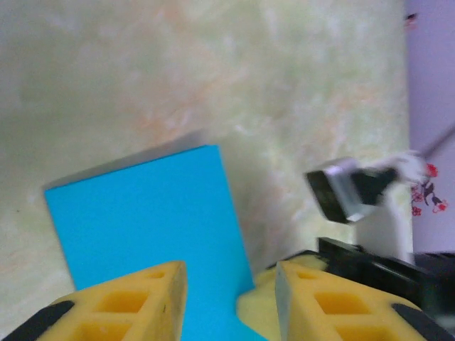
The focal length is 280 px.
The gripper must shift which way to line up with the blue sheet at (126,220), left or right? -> Left.
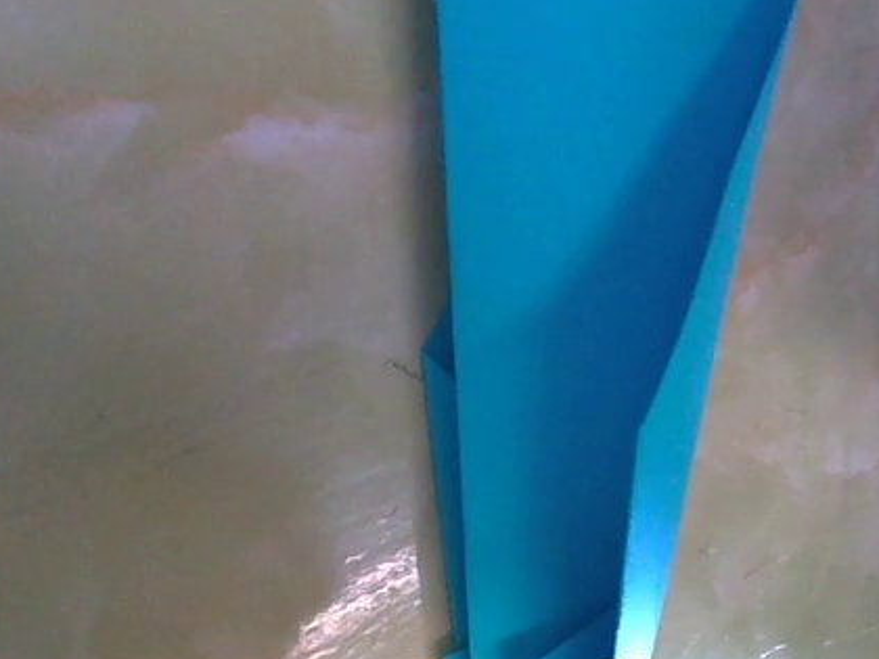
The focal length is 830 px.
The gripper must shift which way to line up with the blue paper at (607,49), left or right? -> Right.
